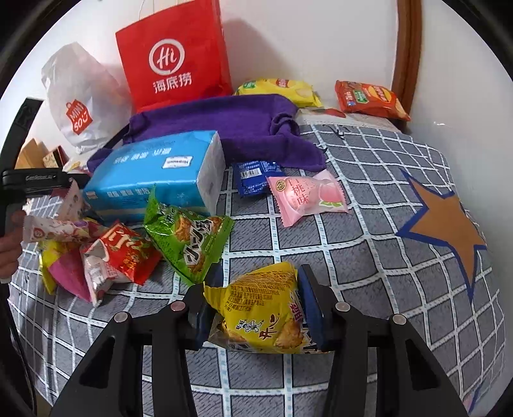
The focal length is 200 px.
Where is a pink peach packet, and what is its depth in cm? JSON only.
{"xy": [305, 196], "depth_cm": 17.5}
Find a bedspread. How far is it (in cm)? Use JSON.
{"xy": [369, 257], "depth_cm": 14.9}
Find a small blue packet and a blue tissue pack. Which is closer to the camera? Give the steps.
Small blue packet: pixel (253, 176), depth: about 20.2 cm
Blue tissue pack: pixel (154, 180), depth: about 14.9 cm
Comparison: 14.9 < 20.2
Closer to the camera: blue tissue pack
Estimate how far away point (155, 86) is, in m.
0.318
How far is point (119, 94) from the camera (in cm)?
32.0
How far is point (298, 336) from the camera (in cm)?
7.8
